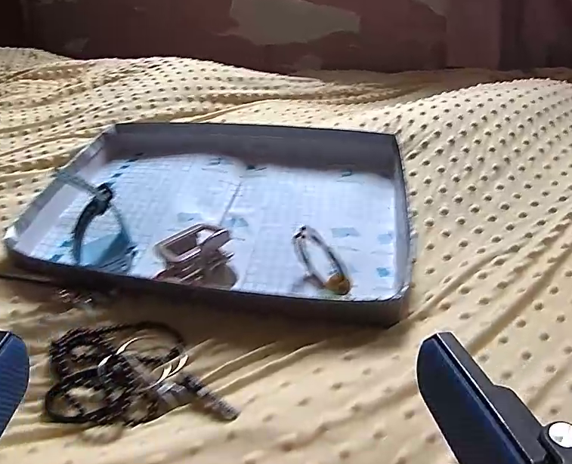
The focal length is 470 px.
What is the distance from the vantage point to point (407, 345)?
30.7 centimetres

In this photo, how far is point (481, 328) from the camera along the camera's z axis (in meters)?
0.301

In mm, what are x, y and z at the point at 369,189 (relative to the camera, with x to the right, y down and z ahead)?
(86, -43, 475)

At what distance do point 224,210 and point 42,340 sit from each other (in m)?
0.216

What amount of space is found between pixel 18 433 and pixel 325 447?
0.186 m

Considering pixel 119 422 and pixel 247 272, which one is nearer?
pixel 119 422

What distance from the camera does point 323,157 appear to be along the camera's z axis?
1.701 feet

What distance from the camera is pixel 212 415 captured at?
259 millimetres

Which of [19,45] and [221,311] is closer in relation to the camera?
[221,311]

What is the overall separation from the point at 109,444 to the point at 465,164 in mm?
427

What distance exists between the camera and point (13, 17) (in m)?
1.360

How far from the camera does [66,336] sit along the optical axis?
0.303 m

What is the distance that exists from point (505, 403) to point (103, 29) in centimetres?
164.0

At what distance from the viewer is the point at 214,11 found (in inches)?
49.45

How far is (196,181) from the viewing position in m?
0.488

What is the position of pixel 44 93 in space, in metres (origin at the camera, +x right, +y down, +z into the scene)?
(-0.434, -0.251, 0.733)

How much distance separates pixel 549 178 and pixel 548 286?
167 millimetres

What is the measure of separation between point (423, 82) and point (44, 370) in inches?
36.91

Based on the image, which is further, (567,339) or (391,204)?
(391,204)

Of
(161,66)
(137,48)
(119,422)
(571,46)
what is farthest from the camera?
(137,48)

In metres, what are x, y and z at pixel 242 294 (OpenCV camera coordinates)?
(-0.030, 0.045, 0.329)

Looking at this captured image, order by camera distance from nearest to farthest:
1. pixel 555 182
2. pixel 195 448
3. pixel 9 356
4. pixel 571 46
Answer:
1. pixel 9 356
2. pixel 195 448
3. pixel 555 182
4. pixel 571 46

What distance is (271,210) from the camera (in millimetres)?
450
